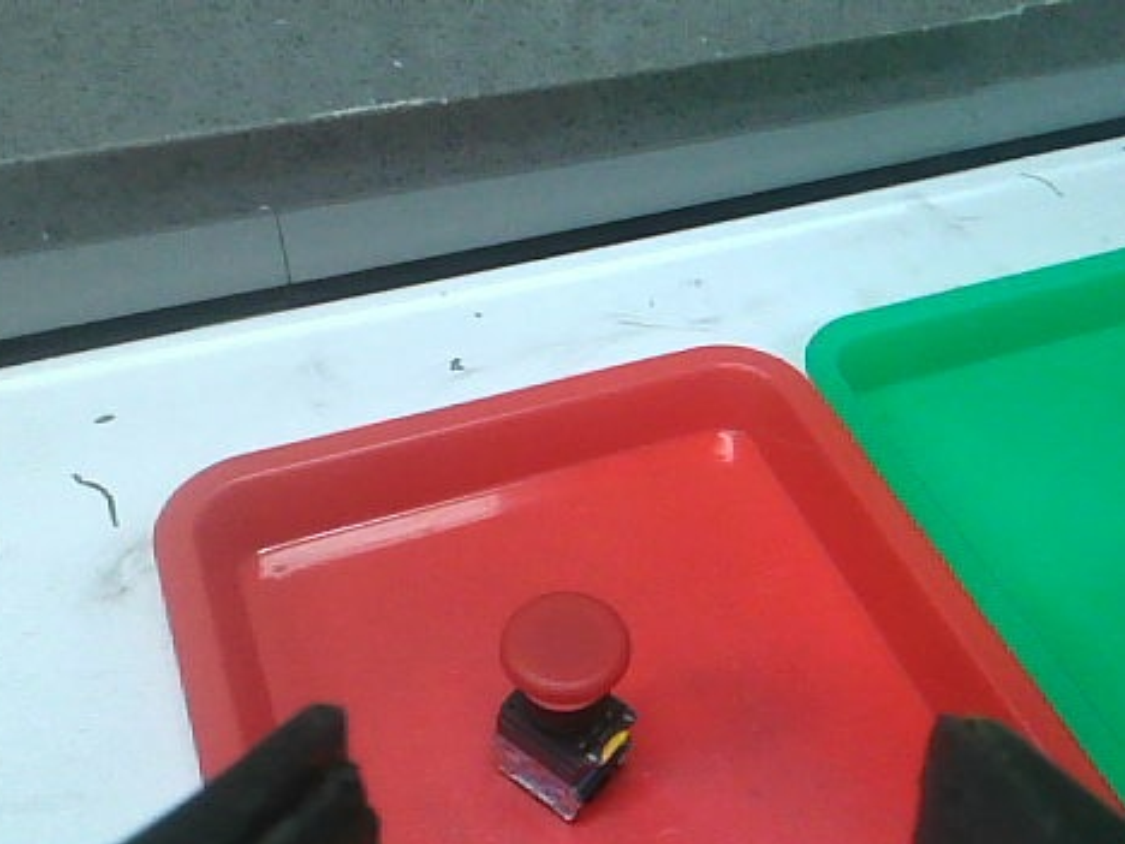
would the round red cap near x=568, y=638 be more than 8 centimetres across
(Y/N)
N
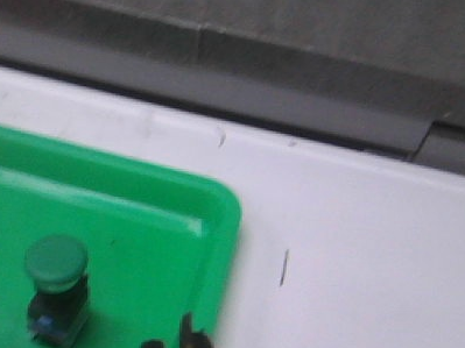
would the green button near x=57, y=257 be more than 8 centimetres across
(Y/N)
N
